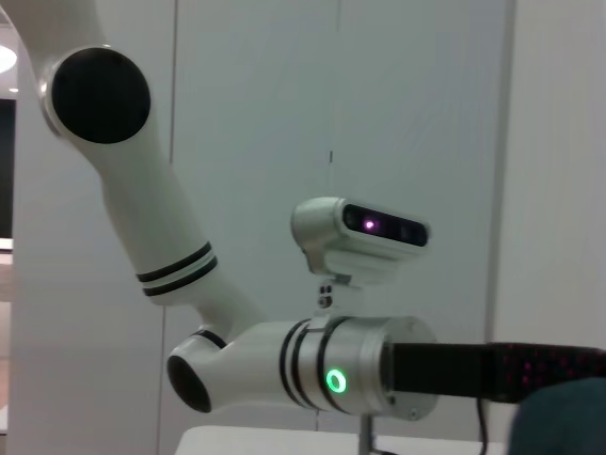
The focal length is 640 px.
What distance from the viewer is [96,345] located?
1.372 meters

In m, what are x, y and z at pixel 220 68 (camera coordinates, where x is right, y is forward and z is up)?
(-0.177, 1.385, 0.340)

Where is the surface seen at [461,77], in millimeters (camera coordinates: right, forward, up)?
(335, 1368, 317)

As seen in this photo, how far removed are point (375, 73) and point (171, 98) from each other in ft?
1.443

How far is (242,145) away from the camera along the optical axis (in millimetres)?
1382

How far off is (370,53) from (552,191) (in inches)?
19.32

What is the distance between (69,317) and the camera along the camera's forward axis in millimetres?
1373

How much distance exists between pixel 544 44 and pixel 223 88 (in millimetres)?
644

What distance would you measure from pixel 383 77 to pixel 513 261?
467mm

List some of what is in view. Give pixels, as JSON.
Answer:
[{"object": "bag", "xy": [576, 434]}]

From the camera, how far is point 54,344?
137.6 cm

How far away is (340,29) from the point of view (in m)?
1.378

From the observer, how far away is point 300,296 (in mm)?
1364

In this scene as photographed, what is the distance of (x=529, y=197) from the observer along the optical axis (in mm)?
1213

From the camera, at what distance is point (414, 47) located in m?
1.373
